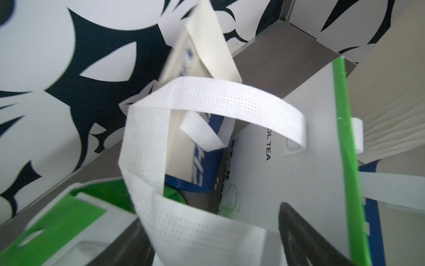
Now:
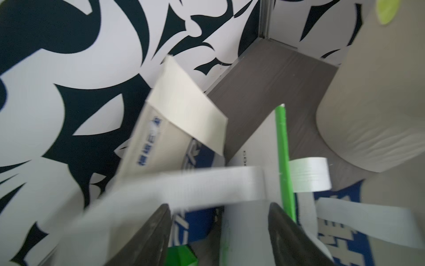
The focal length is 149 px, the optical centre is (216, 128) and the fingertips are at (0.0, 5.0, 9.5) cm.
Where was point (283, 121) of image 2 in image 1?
[343, 71]
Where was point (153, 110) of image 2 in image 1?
[189, 39]
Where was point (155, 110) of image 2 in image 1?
[190, 41]
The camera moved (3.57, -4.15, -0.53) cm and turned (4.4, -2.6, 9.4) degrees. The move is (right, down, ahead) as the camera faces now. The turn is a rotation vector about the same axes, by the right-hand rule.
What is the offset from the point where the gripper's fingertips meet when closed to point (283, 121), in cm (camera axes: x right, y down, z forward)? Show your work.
Match in image 1: (343, 71)
Lens distortion: small
Without the rotation = (343, 71) rotated by (-4.4, 2.6, -9.4) degrees = (340, 61)
Parallax in y = 61 - 121 = -60 px
Pixels from centre = 61 - 128 = -67 px
Depth = (focal length * move down - pixels from centre * move ahead) / parallax = (149 * (-4.15) - (-67) * (-0.53)) / (-60) = (-618.35 - 35.51) / (-60) = -653.86 / (-60) = 10.9 cm
Right of the camera = (x - centre x) * depth / focal length = (283 - 216) * 10.9 / 149 = 4.9 cm
Down from the camera = (y - centre y) * depth / focal length = (121 - 128) * 10.9 / 149 = -0.5 cm
From the fingertips = (right, down, depth) - fingertips = (4.9, -0.5, 10.9) - (0.0, 5.0, 9.5) = (4.9, -5.5, 1.4) cm
Between the fingers? no
